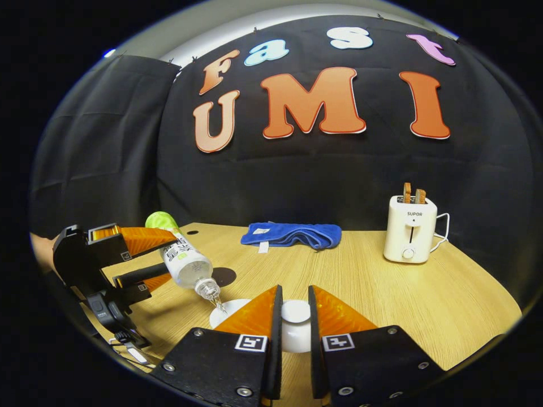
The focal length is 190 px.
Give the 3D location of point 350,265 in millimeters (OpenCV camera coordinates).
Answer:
(182, 164, 366)

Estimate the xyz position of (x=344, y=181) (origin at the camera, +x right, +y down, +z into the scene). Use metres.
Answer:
(0.225, -0.081, 0.525)

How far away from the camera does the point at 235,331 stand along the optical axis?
76 mm

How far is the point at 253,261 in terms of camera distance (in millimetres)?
456

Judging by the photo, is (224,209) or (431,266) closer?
(431,266)

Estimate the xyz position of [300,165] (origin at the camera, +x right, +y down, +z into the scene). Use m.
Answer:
(0.094, -0.141, 0.576)

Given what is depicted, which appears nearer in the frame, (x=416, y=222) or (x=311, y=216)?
(x=416, y=222)

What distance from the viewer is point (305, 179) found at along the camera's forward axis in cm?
58.3

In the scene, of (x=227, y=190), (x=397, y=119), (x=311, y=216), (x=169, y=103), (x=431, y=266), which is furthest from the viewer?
(x=169, y=103)

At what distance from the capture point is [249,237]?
0.608m

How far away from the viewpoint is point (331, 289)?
29.1 centimetres

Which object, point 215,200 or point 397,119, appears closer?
point 397,119

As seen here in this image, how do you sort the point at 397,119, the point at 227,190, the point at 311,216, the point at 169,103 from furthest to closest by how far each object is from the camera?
the point at 169,103
the point at 227,190
the point at 311,216
the point at 397,119

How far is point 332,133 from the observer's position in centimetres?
49.4

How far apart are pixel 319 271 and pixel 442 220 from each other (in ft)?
1.524

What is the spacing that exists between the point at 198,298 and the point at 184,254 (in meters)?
0.188

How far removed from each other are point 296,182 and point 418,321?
557 mm

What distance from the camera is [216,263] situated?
45.9 cm

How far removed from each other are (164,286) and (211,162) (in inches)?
23.16

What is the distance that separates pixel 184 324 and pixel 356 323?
0.290m

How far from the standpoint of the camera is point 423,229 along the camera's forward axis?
0.876ft

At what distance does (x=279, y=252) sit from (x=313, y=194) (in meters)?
0.243

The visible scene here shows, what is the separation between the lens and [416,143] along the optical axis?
0.371 meters
